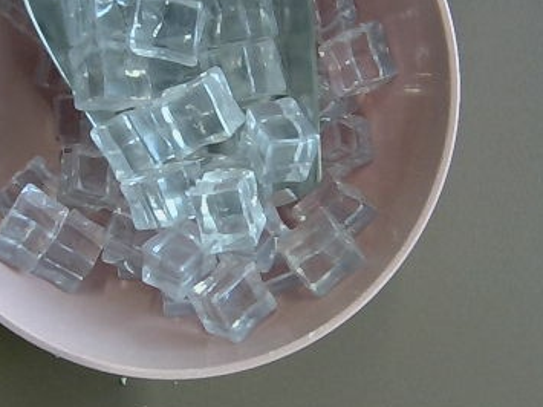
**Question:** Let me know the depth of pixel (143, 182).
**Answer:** Approx. 10.2 inches

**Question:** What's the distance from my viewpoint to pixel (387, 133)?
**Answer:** Approx. 11.7 inches

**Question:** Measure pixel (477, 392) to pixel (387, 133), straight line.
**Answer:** Approx. 5.8 inches

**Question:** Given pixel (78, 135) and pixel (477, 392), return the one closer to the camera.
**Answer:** Pixel (78, 135)

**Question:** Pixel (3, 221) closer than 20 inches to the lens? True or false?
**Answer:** True

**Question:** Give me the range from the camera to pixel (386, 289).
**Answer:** Approx. 13.9 inches

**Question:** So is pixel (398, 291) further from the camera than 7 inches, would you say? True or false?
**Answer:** True

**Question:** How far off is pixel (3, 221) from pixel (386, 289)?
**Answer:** Approx. 7.3 inches

